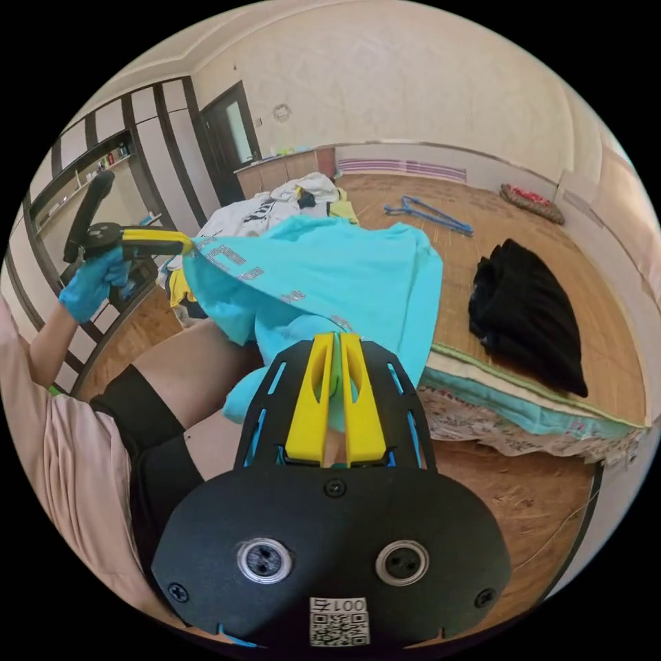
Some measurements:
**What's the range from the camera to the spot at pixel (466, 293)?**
About 36.2 cm.

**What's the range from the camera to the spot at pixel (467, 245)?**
About 50.4 cm.

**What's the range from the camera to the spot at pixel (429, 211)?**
About 69.6 cm.

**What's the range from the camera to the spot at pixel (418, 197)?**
About 88.1 cm.

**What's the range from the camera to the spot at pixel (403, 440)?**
About 6.0 cm.

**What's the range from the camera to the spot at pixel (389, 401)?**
About 7.5 cm.

